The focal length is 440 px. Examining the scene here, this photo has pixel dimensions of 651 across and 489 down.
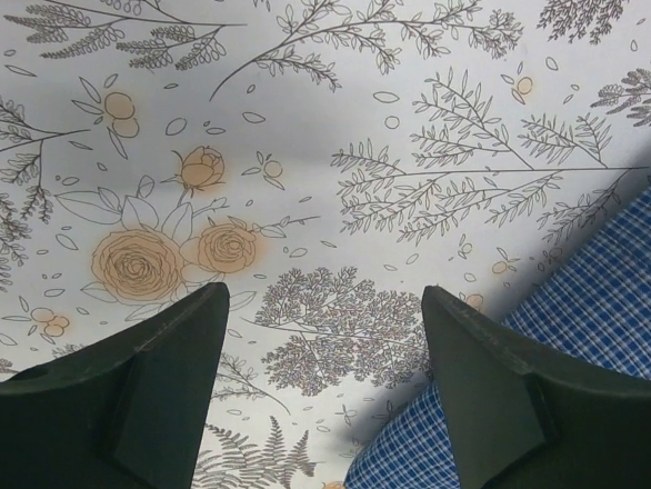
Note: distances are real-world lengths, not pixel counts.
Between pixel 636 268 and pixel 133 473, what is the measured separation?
222mm

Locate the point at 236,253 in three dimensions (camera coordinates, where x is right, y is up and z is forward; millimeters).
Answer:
(-42, -4, 205)

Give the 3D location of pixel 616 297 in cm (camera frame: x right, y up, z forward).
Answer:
(13.9, -2.5, 20.5)

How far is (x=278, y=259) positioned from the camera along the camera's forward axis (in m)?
0.211

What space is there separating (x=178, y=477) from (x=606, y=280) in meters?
0.206

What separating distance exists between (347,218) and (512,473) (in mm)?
142

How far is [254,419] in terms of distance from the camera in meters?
0.262

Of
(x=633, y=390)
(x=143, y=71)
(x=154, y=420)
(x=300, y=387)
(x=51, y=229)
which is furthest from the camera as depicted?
(x=300, y=387)

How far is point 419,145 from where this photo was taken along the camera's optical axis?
195 millimetres

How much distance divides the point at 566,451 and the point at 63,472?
72 mm

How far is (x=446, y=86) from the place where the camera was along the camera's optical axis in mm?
185

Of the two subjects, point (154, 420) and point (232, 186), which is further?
point (232, 186)

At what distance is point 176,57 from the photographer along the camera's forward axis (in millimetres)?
160

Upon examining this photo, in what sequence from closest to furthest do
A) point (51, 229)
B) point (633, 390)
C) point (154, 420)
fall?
point (633, 390) < point (154, 420) < point (51, 229)

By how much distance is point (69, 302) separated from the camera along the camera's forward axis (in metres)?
0.201

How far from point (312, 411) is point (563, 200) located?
0.188 m

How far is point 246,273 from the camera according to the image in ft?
0.694

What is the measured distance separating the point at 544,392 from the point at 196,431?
9.0cm

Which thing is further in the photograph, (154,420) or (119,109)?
(119,109)

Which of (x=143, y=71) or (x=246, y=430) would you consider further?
(x=246, y=430)

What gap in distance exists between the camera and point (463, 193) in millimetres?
212

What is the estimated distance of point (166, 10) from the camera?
153 millimetres

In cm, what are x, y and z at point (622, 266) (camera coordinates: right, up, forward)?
(14.3, -1.0, 20.7)
